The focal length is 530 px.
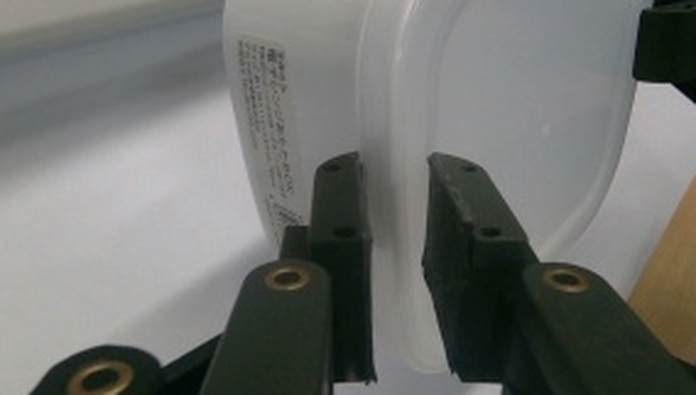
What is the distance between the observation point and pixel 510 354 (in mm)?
81

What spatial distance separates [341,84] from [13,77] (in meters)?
0.16

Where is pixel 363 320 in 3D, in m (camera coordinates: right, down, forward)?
(0.003, 0.019, 0.083)

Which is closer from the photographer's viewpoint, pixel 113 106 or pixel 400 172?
pixel 400 172

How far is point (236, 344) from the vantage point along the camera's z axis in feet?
0.20

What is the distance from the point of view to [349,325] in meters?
0.08

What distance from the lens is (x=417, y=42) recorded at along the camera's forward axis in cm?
10.7

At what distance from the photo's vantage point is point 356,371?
0.08m

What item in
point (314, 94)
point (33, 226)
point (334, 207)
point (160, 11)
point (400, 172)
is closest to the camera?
point (334, 207)

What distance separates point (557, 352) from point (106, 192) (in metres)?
0.18

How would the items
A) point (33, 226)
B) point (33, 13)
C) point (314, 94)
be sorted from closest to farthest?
point (314, 94) < point (33, 226) < point (33, 13)

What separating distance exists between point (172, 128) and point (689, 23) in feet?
0.63

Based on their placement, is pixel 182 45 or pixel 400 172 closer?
pixel 400 172

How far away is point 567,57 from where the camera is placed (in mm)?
167

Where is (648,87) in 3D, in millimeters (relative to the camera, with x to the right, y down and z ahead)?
(241, -88, 421)

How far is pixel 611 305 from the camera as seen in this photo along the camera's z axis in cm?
6.8

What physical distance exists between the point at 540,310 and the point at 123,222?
0.17 meters

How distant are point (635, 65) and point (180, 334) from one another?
0.18m

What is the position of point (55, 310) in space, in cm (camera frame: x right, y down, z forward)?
(-9.2, 3.6, 16.8)

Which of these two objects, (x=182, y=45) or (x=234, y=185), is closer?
(x=234, y=185)

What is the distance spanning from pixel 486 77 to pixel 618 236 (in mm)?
193

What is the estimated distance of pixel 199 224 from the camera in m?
0.20

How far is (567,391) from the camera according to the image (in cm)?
5.7
